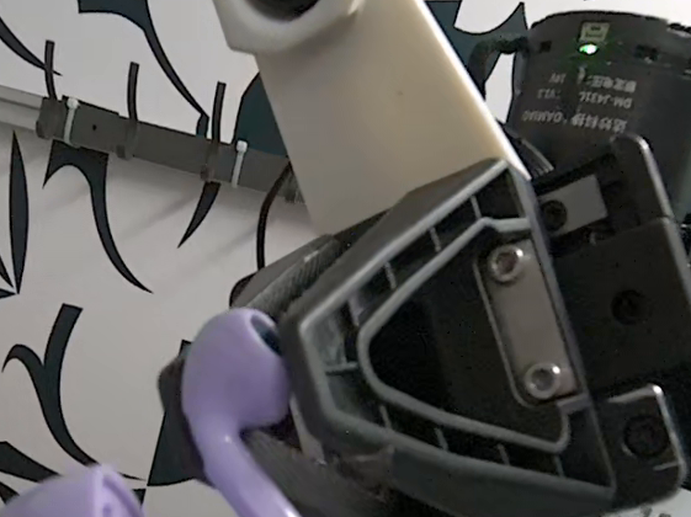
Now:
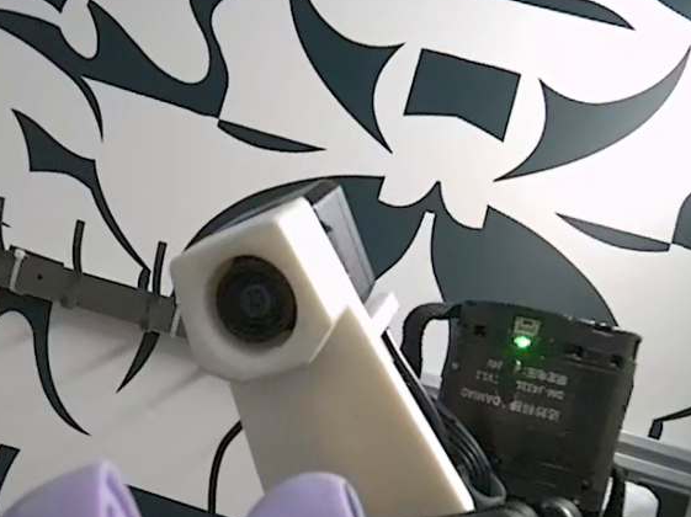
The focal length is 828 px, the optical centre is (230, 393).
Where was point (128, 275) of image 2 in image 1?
[185, 121]
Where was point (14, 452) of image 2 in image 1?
[76, 311]
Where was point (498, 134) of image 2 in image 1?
out of view
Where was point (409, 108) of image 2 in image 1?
out of view
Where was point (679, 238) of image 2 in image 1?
out of view
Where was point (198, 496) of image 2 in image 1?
hidden
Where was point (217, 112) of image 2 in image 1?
out of view
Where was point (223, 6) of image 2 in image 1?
out of view
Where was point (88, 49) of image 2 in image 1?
out of view
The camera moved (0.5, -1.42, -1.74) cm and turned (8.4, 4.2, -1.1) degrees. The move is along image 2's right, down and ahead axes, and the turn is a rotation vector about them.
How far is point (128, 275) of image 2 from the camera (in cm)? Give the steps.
Same point in image 1: (185, 121)
Lens distortion: small, but non-square pixels can throw off triangulation
Depth by eye: about 77.6 cm
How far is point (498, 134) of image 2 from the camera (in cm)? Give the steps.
Same point in image 1: out of view, so can't triangulate
Depth by eye: about 75.8 cm
